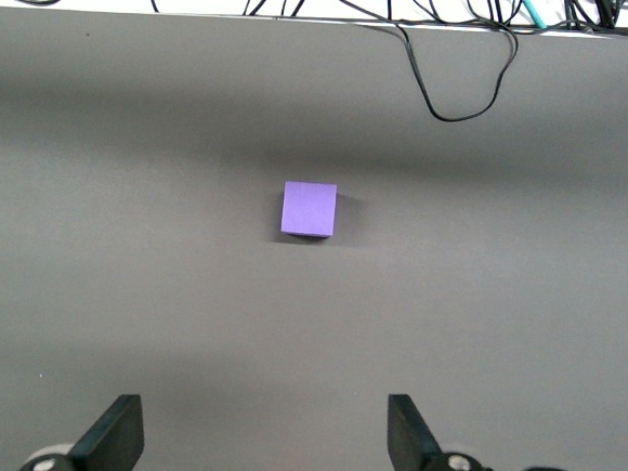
Width of the purple block please.
0.059 meters

the depth at the purple block?
0.487 meters

